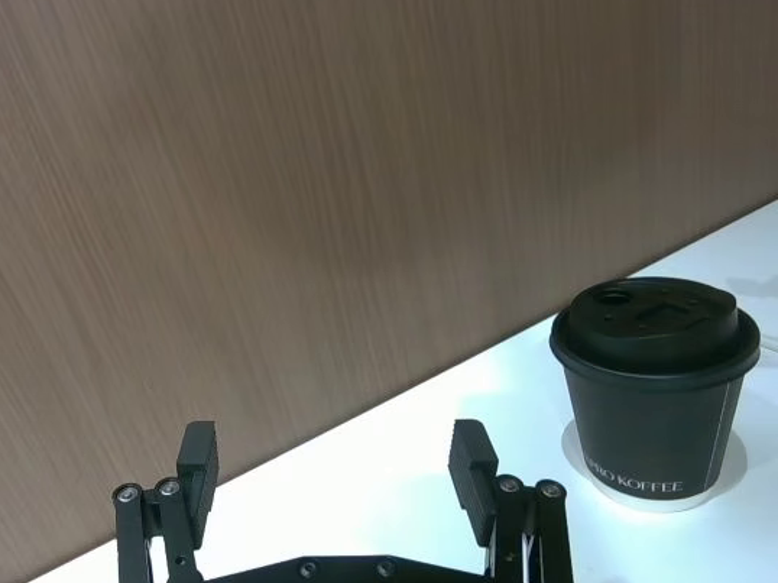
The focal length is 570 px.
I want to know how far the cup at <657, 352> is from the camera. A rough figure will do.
0.25 metres
